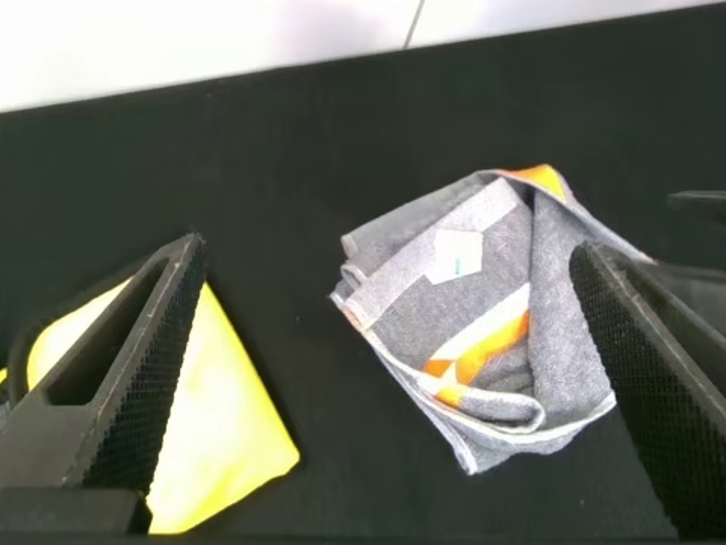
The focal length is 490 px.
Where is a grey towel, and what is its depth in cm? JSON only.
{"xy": [454, 294], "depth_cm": 32.8}
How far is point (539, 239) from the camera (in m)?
0.338
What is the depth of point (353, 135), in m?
0.405
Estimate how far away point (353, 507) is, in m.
0.316
